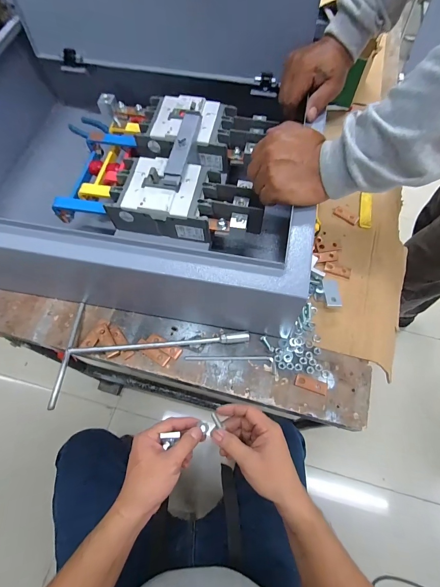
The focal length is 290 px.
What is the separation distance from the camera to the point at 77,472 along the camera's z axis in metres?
0.562

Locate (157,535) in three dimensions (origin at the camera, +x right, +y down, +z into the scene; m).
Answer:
(-0.102, 0.404, 0.447)

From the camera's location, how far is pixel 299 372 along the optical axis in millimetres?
436

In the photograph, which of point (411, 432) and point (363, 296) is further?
point (411, 432)

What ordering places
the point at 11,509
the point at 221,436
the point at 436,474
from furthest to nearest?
the point at 11,509 → the point at 436,474 → the point at 221,436

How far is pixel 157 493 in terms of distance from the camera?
1.062 feet

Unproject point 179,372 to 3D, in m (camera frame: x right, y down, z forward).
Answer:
(-0.062, 0.126, 0.447)

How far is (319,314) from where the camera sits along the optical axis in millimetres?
477

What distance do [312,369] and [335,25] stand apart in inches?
20.72

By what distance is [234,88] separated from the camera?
0.696m

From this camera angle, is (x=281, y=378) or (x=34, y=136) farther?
(x=34, y=136)

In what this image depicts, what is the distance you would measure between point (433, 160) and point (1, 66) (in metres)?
0.714

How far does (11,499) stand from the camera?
3.552ft

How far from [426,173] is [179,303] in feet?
1.205

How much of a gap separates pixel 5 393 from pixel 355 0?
1.515 meters

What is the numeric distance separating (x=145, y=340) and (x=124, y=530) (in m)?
0.248

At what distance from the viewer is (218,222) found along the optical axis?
461 millimetres

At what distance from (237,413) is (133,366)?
182mm

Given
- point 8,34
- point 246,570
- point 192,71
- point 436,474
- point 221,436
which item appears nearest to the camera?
point 221,436

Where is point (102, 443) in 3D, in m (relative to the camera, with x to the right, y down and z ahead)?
(-0.250, 0.326, 0.605)

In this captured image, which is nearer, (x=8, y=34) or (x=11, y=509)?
(x=8, y=34)

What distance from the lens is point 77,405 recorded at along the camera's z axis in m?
1.279

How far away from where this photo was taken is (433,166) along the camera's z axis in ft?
0.943
